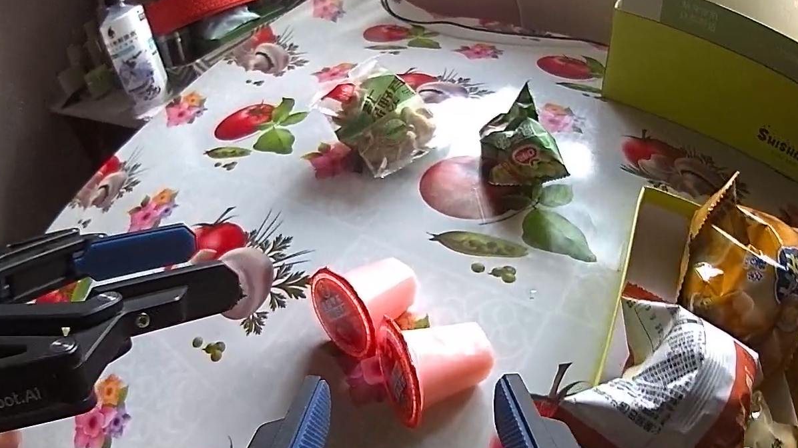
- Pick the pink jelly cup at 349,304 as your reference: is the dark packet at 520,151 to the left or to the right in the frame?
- Right
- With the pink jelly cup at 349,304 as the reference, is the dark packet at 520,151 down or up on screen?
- Up
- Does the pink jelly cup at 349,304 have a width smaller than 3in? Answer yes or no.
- Yes
